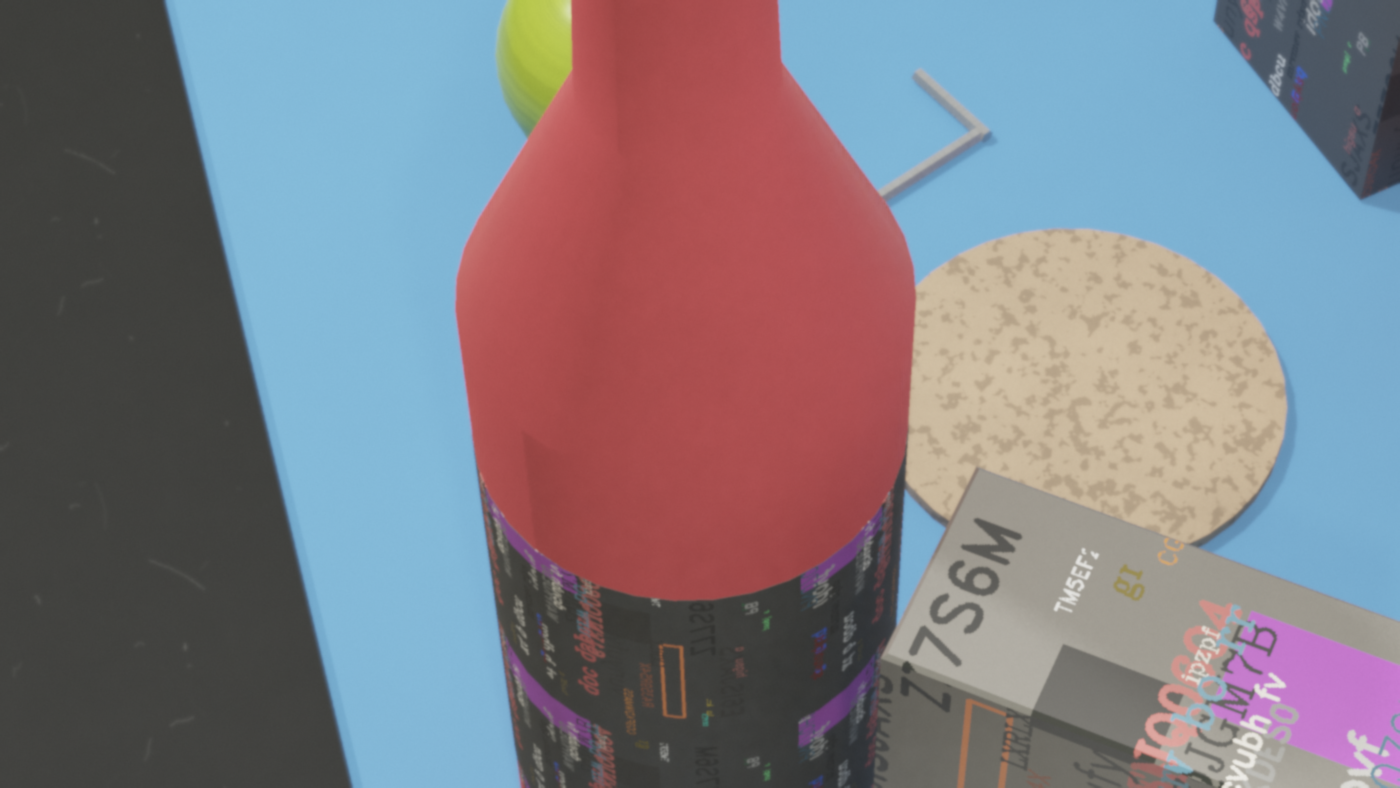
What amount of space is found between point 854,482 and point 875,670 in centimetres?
7.5

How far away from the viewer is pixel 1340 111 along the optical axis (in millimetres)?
751

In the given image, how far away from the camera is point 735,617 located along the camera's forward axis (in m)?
0.528

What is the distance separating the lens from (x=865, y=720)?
588 millimetres

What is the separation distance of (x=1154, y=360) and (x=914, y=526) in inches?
2.82

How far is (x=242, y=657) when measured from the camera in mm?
1606

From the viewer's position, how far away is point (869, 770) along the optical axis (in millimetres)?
610

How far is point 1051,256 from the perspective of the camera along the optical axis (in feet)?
2.451

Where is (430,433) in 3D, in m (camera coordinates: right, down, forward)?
(-0.063, 0.009, 0.725)

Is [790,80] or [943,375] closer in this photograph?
[790,80]

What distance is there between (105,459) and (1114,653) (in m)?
1.264

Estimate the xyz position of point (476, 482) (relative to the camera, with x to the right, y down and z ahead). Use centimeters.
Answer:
(-5.1, 2.0, 71.7)

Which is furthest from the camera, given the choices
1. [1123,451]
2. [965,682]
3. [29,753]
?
[29,753]

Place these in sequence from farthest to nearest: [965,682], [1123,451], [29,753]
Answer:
[29,753] → [1123,451] → [965,682]

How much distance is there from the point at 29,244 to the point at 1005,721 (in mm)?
1367

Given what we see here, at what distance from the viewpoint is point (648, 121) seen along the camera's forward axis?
1.499ft

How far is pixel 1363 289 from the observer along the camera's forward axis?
0.745 m

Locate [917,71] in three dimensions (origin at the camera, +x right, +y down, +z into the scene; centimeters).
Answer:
(5.4, -8.1, 78.2)

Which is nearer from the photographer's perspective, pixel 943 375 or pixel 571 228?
pixel 571 228

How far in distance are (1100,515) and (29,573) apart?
1224 millimetres

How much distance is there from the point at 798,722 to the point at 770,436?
0.091m

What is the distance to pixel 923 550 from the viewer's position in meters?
0.704

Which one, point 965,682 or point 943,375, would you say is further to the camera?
point 943,375
